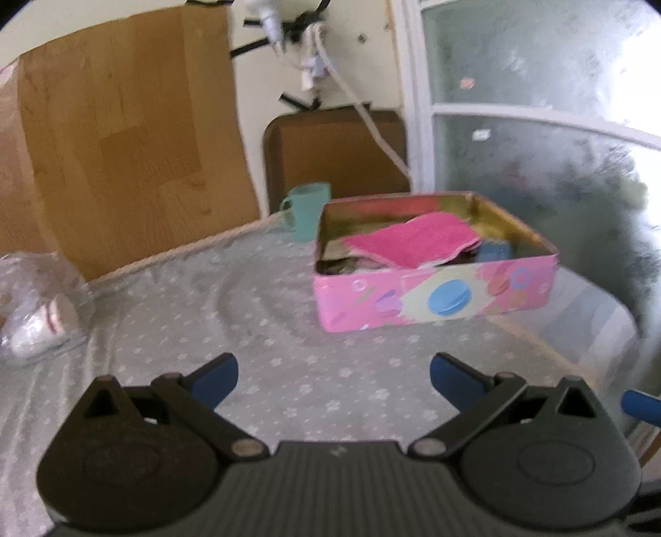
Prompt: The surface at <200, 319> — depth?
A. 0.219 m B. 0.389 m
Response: B

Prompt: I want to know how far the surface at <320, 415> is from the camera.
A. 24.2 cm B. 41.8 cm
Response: A

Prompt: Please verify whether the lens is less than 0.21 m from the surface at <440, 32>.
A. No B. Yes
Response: A

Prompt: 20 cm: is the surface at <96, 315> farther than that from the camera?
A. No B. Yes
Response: B

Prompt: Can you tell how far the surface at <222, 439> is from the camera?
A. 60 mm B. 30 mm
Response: A

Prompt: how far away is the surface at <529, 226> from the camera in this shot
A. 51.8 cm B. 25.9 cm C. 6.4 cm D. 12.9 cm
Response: A

